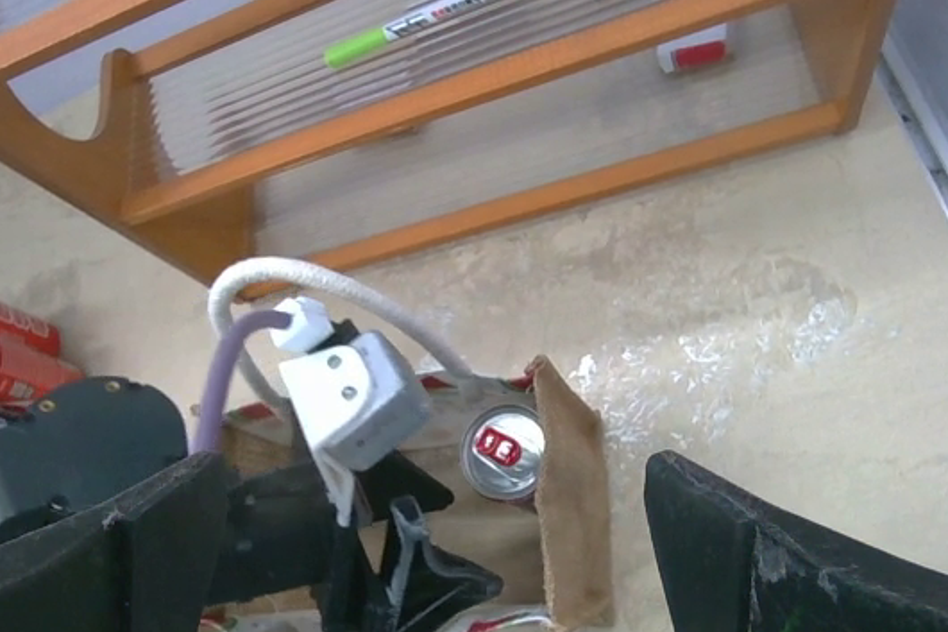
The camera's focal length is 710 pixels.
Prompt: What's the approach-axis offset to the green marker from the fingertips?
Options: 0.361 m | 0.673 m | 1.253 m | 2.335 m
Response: 0.361 m

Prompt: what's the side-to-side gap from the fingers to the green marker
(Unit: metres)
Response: 0.014 m to the right

